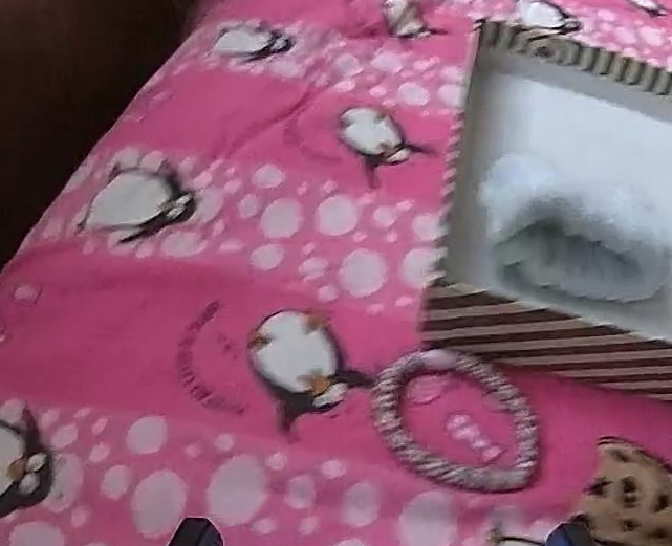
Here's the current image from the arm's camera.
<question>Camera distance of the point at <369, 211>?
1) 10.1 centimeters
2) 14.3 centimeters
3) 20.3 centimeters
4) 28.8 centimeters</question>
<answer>4</answer>
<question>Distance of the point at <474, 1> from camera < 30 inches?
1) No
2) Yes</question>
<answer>2</answer>
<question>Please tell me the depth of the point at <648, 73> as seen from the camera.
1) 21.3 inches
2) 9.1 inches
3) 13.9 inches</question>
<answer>3</answer>
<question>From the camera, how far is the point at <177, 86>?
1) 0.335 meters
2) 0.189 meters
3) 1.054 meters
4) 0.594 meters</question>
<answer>1</answer>
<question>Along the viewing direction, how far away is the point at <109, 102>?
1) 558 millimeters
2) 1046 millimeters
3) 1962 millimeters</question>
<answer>1</answer>
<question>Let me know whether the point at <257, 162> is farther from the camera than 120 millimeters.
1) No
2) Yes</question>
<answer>2</answer>
